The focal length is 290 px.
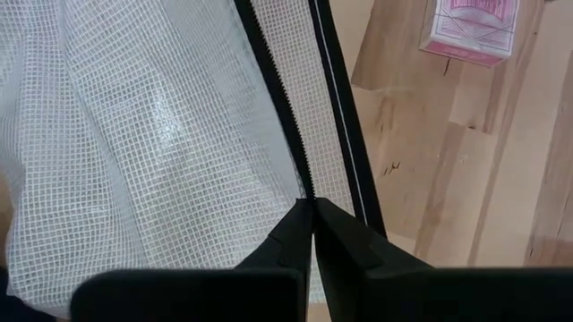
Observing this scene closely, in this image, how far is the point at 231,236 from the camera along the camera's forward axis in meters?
0.219

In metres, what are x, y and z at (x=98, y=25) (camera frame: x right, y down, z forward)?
(-0.145, -0.105, 0.218)

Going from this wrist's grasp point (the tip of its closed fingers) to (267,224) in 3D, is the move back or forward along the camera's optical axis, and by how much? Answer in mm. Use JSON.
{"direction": "forward", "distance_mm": 113}

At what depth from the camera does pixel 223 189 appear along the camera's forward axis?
8.70 inches

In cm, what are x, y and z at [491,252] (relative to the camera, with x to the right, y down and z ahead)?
(16.4, 7.2, 23.1)

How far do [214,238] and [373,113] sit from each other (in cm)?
16.0

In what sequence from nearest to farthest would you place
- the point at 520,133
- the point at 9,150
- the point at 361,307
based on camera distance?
the point at 361,307 → the point at 9,150 → the point at 520,133

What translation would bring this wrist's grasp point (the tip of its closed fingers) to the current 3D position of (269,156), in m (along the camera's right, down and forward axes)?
(-0.025, -0.025, 0.117)

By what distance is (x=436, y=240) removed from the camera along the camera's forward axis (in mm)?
231

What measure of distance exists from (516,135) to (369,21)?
0.514ft

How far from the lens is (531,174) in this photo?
23.8cm

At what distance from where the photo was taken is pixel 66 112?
0.708 ft

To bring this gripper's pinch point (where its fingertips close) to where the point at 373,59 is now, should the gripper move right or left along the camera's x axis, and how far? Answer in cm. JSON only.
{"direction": "right", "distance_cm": 6.1}

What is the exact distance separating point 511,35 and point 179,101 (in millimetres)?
266

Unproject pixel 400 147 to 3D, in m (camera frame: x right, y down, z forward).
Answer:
(0.091, -0.013, 0.236)

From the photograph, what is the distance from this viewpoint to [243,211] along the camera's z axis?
22.2 cm

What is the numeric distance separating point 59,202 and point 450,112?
31.3 cm

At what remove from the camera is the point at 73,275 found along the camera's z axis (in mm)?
205

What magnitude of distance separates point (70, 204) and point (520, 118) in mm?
364

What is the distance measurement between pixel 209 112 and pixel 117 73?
0.074 m

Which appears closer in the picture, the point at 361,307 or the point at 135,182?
the point at 361,307

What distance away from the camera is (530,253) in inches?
9.15

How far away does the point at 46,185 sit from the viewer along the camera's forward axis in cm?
20.9

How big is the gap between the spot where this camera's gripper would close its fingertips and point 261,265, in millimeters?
53

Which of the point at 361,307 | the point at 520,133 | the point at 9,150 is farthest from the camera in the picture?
the point at 520,133

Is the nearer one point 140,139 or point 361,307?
point 361,307
